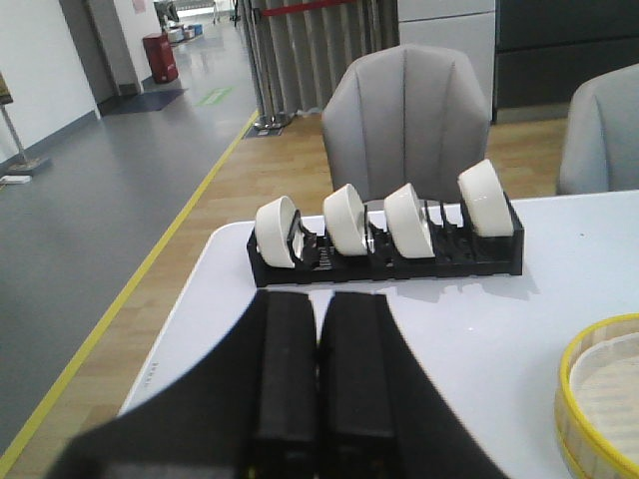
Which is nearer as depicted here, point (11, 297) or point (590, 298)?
point (590, 298)

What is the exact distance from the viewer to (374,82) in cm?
149.6

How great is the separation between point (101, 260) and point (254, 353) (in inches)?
104.85

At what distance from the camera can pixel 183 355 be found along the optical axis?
2.157 ft

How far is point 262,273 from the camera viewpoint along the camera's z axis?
2.496 feet

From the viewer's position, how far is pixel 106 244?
8.695 ft

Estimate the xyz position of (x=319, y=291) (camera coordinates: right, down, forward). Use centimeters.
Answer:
(-0.1, 11.3, 74.1)

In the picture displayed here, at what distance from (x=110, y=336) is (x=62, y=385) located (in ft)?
0.833

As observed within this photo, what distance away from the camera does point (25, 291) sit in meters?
2.334

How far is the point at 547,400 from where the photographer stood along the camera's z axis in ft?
1.714

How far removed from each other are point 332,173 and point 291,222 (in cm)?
77.0

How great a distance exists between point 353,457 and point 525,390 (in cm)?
53.8

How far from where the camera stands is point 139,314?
6.760 ft

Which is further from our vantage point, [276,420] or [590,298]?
[590,298]

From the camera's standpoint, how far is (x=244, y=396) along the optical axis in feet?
0.247

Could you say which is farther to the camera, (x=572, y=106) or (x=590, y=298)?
(x=572, y=106)

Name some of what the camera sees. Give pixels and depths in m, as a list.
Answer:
- basket (602, 399): 0.480 m

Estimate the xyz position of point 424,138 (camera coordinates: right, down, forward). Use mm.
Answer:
(318, -241, 1493)
